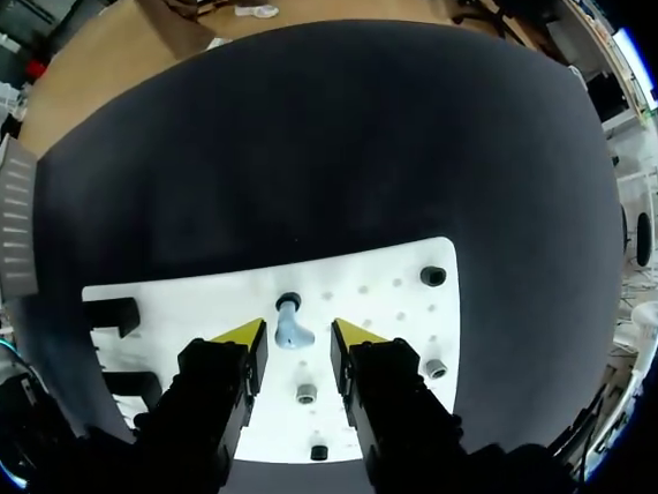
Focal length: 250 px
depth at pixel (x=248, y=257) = 13.9 centimetres
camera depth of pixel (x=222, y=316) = 13.3 centimetres
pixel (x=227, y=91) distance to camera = 13.9 centimetres
